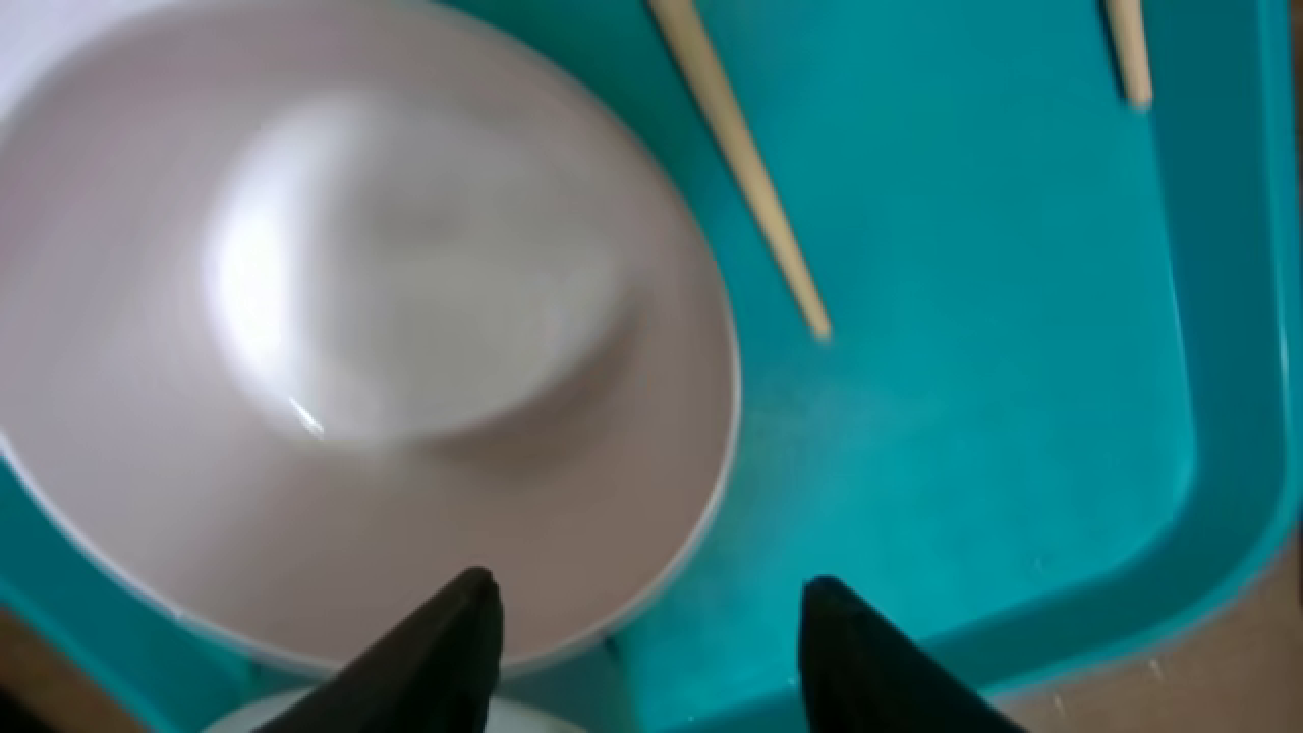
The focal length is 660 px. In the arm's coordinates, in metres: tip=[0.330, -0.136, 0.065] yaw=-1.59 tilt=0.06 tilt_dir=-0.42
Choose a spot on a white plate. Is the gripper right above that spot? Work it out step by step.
White plate: pixel (288, 538)
Spot straight below the gripper: (644, 471)
Offset right in the picture ≈ -0.070 m
Offset up in the picture ≈ -0.013 m
Picture right, in the arm's axes = (cos(yaw), sin(yaw)) = (cos(-1.59), sin(-1.59)) = (-0.019, -1.000)
Picture up, in the arm's axes = (-sin(yaw), cos(yaw)) = (1.000, -0.019)
Move = offset right × picture right + offset up × picture up = -0.070 × (-0.019, -1.000) + (-0.013) × (1.000, -0.019) = (-0.012, 0.070) m
New position = tip + move = (0.330, -0.136) + (-0.012, 0.070) = (0.318, -0.066) m
Distance to move = √((-0.012)² + 0.070²) = 0.071 m
Lined up (within 0.02 m)? 0.071 ≥ 0.02, so no
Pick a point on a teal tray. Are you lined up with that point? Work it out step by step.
Teal tray: pixel (1021, 459)
Spot straight below the gripper: (644, 471)
Offset right in the picture ≈ 0.097 m
Offset up in the picture ≈ -0.018 m
Picture right, in the arm's axes = (cos(yaw), sin(yaw)) = (cos(-1.59), sin(-1.59)) = (-0.019, -1.000)
Picture up, in the arm's axes = (-sin(yaw), cos(yaw)) = (1.000, -0.019)
Move = offset right × picture right + offset up × picture up = 0.097 × (-0.019, -1.000) + (-0.018) × (1.000, -0.019) = (-0.020, -0.097) m
New position = tip + move = (0.330, -0.136) + (-0.020, -0.097) = (0.310, -0.233) m
Distance to move = √((-0.020)² + (-0.097)²) = 0.099 m
Lined up (within 0.02 m)? 0.099 ≥ 0.02, so no
